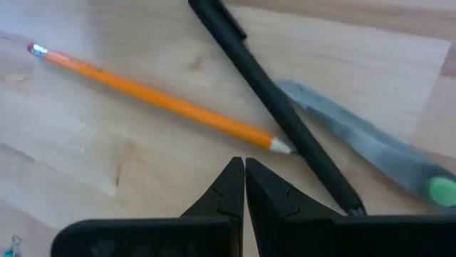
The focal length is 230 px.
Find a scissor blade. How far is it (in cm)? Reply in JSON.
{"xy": [357, 139], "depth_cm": 10.3}
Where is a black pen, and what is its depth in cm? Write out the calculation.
Position in the image: (277, 107)
Opposite edges: (270, 113), (288, 99)
Apparent size = √((288 - 270)² + (113 - 99)²) = 23 px
Real size ≈ 1.1 cm
Distance = focal length × real size / apparent size = 230 × 1.1 / 23 = 11.0 cm
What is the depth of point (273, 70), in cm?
11.3
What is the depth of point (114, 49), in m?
0.142
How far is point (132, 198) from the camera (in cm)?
14.9
